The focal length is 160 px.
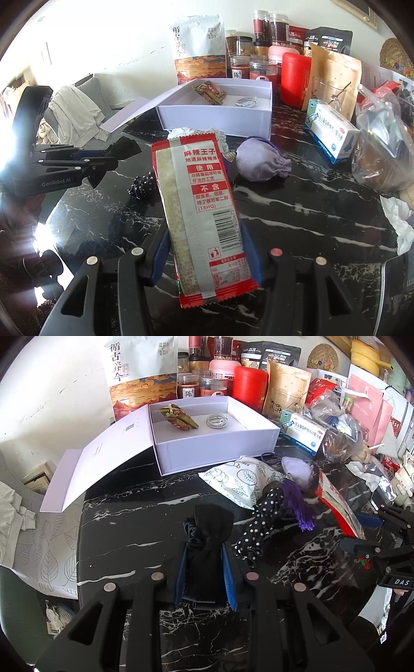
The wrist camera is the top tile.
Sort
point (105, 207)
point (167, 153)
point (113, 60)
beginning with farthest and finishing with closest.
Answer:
point (113, 60) > point (105, 207) > point (167, 153)

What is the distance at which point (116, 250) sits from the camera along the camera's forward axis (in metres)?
0.163

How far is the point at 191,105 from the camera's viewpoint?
0.268 metres

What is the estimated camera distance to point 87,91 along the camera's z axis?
0.683m

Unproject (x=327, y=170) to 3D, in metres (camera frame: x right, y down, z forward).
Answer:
(0.203, -0.014, 0.207)

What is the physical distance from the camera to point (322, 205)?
17.0 cm

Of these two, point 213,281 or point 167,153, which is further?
point 167,153

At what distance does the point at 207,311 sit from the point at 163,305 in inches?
1.77

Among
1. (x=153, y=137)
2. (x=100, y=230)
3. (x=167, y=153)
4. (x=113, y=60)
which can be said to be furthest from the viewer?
(x=113, y=60)

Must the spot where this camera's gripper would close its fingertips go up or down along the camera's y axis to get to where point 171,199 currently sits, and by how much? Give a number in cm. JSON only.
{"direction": "up", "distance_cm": 2.1}

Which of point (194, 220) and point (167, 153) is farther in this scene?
point (167, 153)

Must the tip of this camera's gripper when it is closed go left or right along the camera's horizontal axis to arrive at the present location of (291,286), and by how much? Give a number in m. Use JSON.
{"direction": "right", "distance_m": 0.035}

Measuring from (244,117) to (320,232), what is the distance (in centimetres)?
21.1

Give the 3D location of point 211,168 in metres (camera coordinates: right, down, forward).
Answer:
(0.004, -0.008, 0.125)

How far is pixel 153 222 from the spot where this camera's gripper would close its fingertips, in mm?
91

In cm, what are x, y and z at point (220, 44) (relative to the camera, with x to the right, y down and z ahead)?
(4.4, -39.1, 33.7)

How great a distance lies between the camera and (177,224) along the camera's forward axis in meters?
0.106

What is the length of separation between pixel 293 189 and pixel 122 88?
1.085m

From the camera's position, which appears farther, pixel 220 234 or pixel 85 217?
pixel 85 217

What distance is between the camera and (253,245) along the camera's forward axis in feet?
0.274

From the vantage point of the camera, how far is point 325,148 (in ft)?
0.753

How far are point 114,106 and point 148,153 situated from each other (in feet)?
3.247

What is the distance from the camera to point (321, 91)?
231 millimetres

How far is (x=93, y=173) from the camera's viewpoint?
0.166m

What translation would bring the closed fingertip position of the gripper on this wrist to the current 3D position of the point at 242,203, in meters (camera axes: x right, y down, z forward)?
(0.044, -0.006, 0.063)

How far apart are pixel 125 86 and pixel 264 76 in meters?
0.863

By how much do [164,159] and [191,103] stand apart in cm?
35.3
